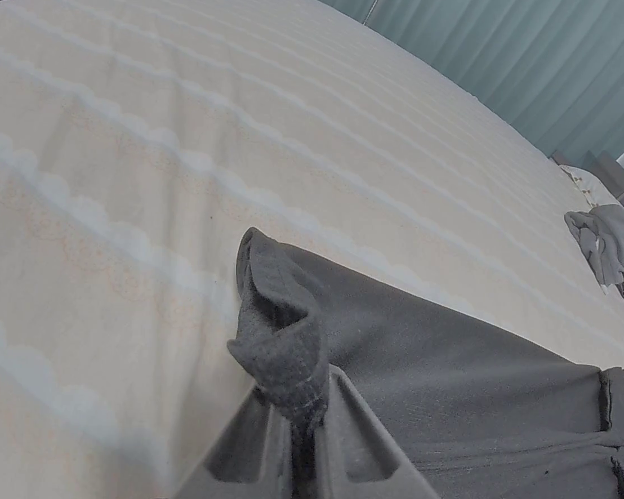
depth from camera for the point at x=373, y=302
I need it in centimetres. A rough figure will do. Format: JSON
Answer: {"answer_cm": 17}
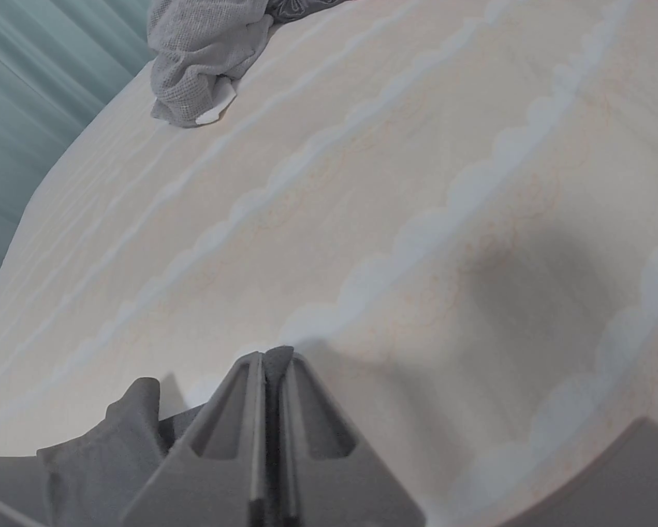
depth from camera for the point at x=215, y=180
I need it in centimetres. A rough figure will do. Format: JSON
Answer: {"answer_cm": 16}
